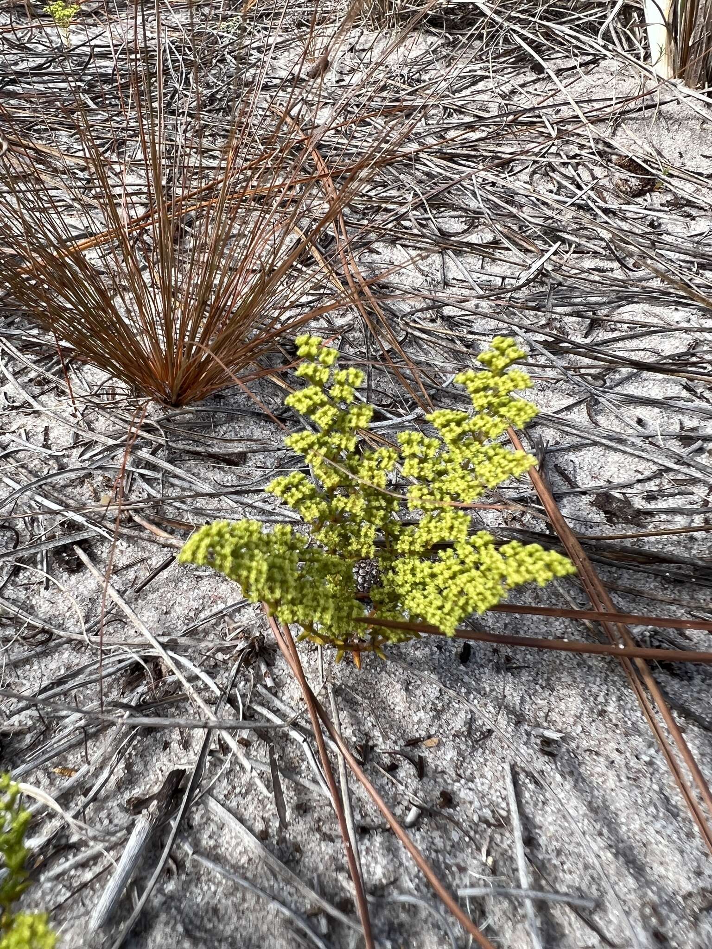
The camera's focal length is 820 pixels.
Prompt: What distance is the small green plant sprout @ 382,517 from the camera at (inches)?
Response: Roughly 12.6 in.

Prompt: Verify: width of the small green plant sprout @ 382,517 > 2 in? (Y/N)
Response: Y

